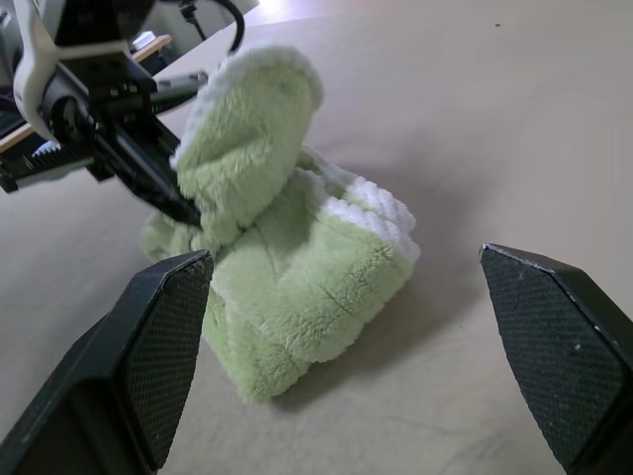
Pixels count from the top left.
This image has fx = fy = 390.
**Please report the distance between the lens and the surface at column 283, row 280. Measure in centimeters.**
15.9 cm

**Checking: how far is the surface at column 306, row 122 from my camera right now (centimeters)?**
17.5 cm

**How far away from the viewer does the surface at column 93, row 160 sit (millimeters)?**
203 mm

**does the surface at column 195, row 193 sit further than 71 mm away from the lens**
yes

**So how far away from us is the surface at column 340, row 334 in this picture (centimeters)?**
15.1 cm

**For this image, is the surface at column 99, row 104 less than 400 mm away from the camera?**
yes

